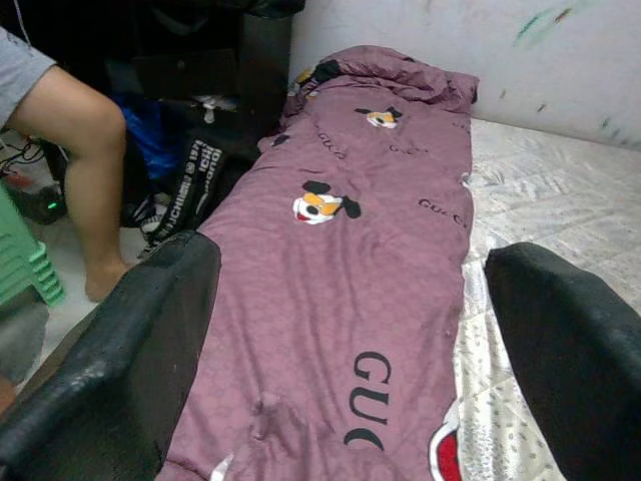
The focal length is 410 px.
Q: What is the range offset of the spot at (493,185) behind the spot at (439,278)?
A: Looks like 32.9 centimeters.
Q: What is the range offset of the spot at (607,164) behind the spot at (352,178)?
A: Looks like 28.3 centimeters.
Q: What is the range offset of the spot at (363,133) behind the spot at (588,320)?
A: Looks like 93.8 centimeters.
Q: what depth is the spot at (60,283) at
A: I'd say 101.5 centimeters.
